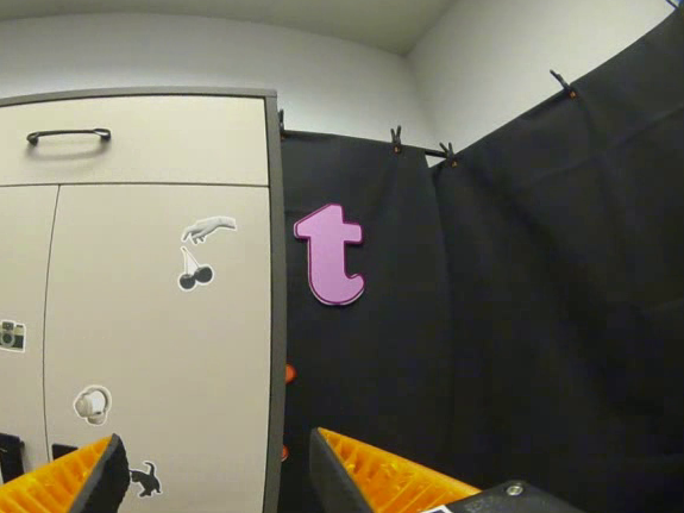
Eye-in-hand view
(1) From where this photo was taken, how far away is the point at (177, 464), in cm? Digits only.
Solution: 33.7
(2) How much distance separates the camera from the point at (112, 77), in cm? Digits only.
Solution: 132.4
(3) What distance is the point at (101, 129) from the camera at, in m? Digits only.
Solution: 0.390
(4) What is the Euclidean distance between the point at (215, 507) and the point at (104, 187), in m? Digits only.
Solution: 0.468
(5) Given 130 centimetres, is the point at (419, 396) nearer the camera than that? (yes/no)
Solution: Yes.
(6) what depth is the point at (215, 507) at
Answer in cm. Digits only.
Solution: 34.2
